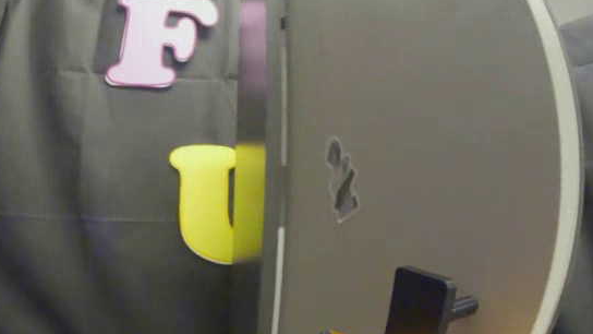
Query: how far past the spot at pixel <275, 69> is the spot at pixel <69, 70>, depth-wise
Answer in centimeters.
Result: 37.4
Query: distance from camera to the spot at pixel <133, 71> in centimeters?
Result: 77.2
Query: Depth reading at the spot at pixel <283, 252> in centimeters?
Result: 31.9
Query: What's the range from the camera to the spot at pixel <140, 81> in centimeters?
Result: 77.7
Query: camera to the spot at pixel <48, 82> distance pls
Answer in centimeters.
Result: 66.8
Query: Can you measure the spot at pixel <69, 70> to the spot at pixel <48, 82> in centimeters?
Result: 6.4
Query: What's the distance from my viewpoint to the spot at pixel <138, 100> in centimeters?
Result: 76.2
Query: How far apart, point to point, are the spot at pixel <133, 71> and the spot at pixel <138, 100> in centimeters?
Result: 9.7
